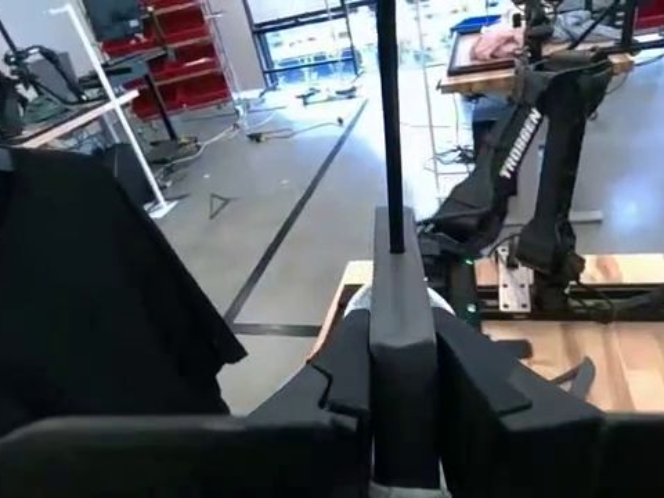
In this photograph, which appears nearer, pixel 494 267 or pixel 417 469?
pixel 417 469

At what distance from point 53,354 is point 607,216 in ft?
8.173

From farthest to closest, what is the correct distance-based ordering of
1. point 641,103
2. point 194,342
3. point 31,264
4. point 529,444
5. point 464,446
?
point 641,103 → point 194,342 → point 31,264 → point 464,446 → point 529,444

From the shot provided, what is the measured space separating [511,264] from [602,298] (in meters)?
0.160

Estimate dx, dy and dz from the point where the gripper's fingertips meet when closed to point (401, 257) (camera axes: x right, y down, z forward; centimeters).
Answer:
(0.1, -1.8, 0.3)

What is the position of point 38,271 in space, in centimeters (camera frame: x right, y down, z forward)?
(-26.6, 2.1, 42.0)

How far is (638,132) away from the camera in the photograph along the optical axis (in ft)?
9.594

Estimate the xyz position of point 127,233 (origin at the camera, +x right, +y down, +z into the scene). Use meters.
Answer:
(-0.226, -0.018, 0.511)

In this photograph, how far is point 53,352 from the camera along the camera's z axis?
421 mm

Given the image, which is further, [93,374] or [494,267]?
[494,267]

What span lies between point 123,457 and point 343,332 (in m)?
0.056

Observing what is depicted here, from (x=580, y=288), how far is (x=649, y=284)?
0.132 m

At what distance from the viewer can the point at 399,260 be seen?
110 mm

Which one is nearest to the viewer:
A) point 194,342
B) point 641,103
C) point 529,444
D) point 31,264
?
point 529,444

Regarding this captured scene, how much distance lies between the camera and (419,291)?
0.097 meters

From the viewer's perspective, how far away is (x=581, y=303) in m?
0.709

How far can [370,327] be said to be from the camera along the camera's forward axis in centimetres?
8.8

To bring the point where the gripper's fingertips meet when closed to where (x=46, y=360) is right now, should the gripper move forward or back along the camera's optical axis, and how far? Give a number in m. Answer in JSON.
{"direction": "forward", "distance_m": 0.306}

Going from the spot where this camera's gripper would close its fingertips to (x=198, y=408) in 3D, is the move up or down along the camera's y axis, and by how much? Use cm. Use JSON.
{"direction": "down", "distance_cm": 19.4}

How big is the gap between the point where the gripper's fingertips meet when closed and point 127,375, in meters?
0.473

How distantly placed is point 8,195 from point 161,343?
22.7 centimetres

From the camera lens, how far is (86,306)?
457 mm

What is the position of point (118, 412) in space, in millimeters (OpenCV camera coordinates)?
(-225, 173, 482)

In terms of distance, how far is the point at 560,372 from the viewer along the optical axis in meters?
0.644

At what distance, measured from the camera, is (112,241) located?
49.0 centimetres

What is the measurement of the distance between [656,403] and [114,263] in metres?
0.700

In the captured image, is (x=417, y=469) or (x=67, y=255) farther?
(x=67, y=255)
